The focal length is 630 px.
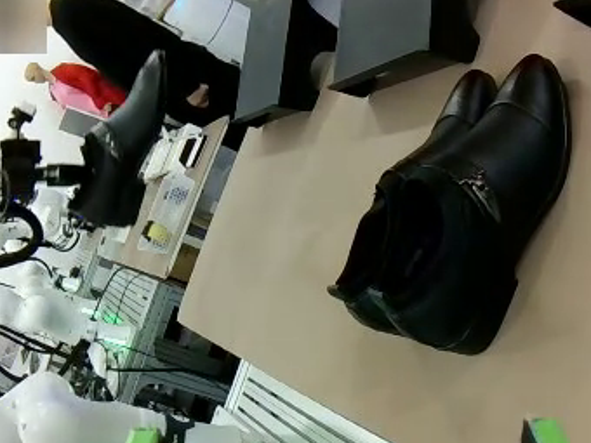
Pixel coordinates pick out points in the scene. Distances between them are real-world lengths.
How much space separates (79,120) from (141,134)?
1730 mm

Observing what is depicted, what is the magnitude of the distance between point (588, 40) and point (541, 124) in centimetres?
11.0

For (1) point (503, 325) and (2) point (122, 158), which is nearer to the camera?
(1) point (503, 325)

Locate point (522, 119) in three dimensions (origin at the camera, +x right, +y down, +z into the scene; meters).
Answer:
(0.185, -0.086, 0.487)

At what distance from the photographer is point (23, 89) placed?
412.2 centimetres

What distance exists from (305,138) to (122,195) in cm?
30.6

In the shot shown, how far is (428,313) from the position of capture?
455mm

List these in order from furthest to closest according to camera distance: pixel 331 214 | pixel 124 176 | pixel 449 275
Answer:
pixel 124 176
pixel 331 214
pixel 449 275

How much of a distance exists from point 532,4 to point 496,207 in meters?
0.283

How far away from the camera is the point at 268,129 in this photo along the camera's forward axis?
1.188m

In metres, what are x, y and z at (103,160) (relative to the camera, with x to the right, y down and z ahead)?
(-0.277, -0.090, 0.878)

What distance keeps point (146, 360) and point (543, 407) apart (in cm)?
185.1

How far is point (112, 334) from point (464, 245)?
6.308 ft

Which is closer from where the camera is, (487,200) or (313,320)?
(487,200)

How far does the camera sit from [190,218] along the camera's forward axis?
199.2cm

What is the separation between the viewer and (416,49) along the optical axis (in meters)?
0.653

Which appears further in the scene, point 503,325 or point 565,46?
point 565,46

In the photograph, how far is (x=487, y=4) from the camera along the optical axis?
2.237 ft

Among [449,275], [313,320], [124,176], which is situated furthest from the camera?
[124,176]

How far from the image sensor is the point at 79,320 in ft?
7.238

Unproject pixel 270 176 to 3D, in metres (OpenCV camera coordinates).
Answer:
(-0.043, -0.078, 1.076)

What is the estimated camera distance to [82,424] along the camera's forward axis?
91.9 centimetres

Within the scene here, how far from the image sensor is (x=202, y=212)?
2.031 metres
